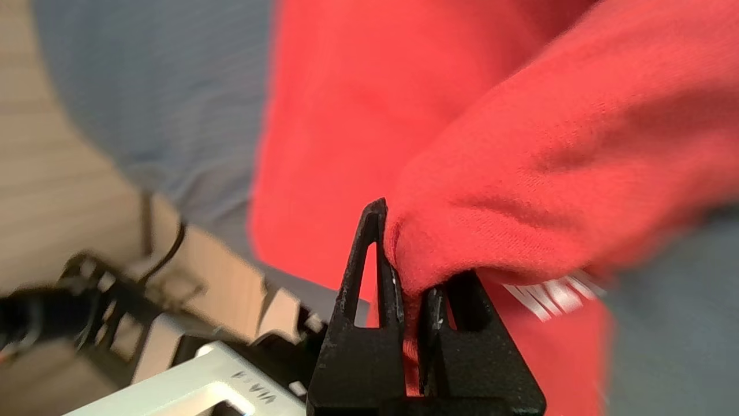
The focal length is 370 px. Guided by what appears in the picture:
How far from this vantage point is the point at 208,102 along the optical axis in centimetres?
28.8

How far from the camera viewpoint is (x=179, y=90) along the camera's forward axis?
29.9 cm

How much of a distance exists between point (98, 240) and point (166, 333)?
112.4 centimetres

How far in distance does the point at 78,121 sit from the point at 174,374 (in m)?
0.298

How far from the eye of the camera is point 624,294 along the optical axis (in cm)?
18.1

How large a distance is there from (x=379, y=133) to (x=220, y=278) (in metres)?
1.407

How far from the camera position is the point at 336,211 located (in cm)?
22.7

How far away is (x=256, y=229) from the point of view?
0.899 feet

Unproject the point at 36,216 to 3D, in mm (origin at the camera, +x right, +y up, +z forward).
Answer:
(-1024, -20, 1132)

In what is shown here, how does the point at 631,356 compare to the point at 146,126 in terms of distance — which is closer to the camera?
the point at 631,356

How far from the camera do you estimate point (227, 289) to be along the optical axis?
56.35 inches

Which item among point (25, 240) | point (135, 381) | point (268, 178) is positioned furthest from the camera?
point (25, 240)

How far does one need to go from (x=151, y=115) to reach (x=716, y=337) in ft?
1.350

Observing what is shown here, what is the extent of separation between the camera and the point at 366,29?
0.617 feet

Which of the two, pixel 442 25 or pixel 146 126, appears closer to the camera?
pixel 442 25

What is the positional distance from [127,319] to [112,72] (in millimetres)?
374

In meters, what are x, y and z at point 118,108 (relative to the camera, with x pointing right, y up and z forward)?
(-0.234, 0.095, 0.343)

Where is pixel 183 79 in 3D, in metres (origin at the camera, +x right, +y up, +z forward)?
(-0.147, 0.103, 0.291)

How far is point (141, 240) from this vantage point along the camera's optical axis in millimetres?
1532

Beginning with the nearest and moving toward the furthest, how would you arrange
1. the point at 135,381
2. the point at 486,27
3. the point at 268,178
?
the point at 486,27
the point at 268,178
the point at 135,381

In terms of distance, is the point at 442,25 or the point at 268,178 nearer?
the point at 442,25

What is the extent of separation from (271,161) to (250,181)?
0.170ft

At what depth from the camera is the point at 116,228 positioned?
1.405m
